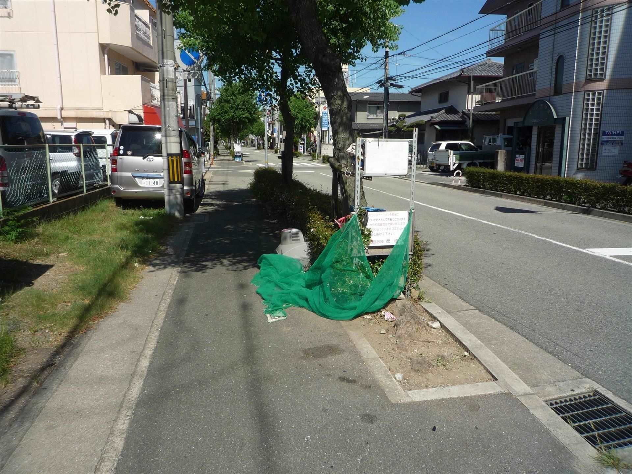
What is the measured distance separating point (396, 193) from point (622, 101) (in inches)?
333

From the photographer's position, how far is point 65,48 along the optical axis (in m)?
23.3

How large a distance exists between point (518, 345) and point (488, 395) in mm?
1089

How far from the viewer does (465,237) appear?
988 centimetres

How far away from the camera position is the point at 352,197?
6.59 meters

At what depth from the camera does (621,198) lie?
1279 centimetres

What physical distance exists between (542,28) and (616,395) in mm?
21099

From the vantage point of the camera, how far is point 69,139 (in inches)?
606

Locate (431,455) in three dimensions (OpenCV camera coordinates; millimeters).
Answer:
(727, 1378, 3088)

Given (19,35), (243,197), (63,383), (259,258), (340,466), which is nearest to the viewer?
(340,466)

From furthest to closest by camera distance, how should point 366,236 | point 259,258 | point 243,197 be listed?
point 243,197
point 259,258
point 366,236

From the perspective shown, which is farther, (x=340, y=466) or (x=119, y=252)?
(x=119, y=252)

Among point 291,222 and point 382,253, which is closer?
point 382,253

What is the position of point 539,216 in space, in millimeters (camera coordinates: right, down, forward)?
(5908, -545, 12945)

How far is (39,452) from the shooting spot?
3.10 meters

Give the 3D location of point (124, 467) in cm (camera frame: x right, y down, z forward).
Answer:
(-116, 140, 297)

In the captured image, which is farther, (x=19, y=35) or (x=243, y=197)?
(x=19, y=35)

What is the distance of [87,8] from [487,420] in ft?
84.9

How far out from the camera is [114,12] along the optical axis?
8.40 metres

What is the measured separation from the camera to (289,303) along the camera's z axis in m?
5.69

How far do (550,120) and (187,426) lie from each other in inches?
785

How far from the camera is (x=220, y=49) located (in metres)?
12.8

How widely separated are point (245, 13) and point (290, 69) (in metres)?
4.23
